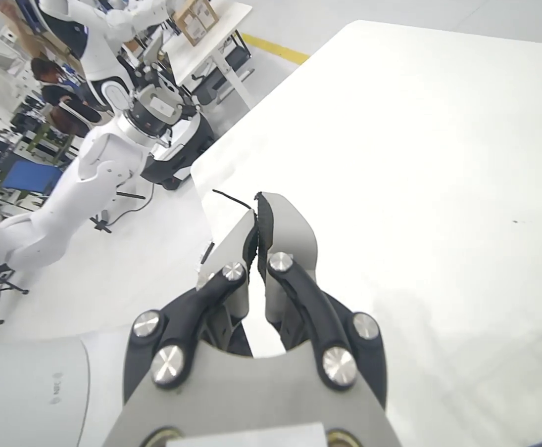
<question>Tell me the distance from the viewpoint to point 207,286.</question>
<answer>about 79 mm</answer>
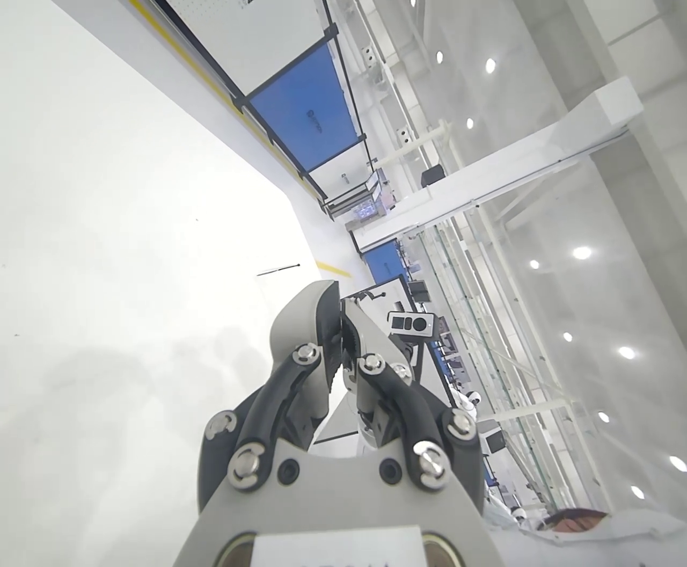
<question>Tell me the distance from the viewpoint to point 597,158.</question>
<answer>about 2220 mm</answer>
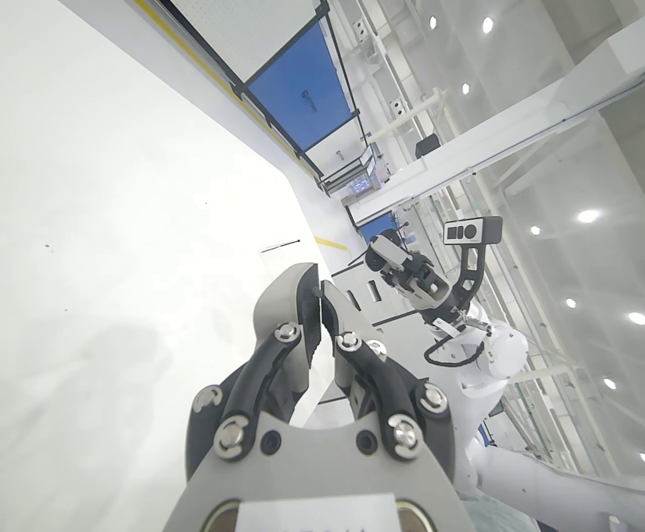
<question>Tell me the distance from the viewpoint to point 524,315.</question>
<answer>about 3703 mm</answer>
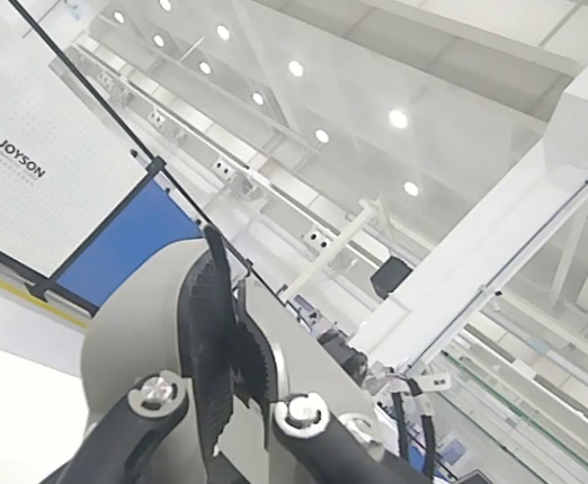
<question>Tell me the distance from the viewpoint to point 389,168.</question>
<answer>about 5035 mm</answer>
